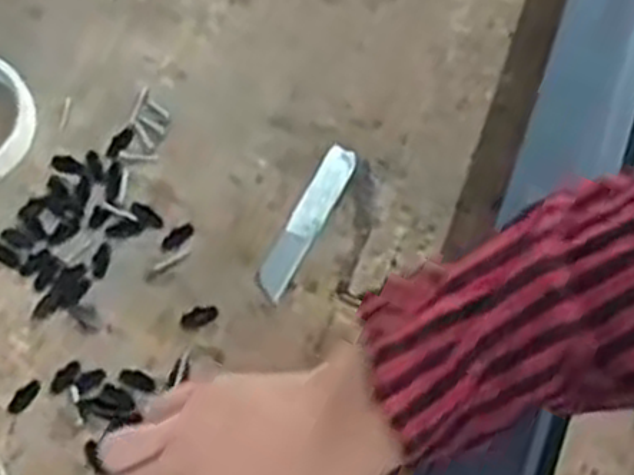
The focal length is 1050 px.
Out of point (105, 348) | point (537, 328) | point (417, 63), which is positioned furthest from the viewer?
point (417, 63)

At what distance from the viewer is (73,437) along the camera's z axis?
600 millimetres

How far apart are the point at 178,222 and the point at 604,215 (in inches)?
11.37

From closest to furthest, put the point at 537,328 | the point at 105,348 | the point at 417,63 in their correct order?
the point at 537,328
the point at 105,348
the point at 417,63

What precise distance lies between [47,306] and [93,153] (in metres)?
0.103

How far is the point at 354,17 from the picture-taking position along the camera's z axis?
695 millimetres

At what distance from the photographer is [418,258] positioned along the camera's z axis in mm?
626

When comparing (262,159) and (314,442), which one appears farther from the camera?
(262,159)

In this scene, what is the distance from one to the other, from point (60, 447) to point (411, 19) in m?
0.348

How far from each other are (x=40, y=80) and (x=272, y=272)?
203mm

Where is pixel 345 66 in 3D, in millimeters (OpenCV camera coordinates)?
(19, -111, 681)

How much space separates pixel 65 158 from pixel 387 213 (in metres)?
0.206

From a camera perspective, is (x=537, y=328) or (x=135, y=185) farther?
(x=135, y=185)

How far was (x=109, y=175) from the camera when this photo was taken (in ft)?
2.171

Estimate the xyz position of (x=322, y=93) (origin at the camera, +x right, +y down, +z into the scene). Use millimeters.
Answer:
(4, -92, 676)

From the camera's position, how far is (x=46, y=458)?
59.7 centimetres

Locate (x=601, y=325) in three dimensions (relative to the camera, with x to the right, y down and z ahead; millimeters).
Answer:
(115, 35, 424)

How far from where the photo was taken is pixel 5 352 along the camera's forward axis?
24.39 inches

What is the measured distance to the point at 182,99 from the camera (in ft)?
2.240

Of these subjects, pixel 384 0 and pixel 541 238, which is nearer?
pixel 541 238

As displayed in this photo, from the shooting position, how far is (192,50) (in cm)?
69.9

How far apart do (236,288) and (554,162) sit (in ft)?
0.687

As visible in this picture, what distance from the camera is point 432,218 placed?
0.634 m
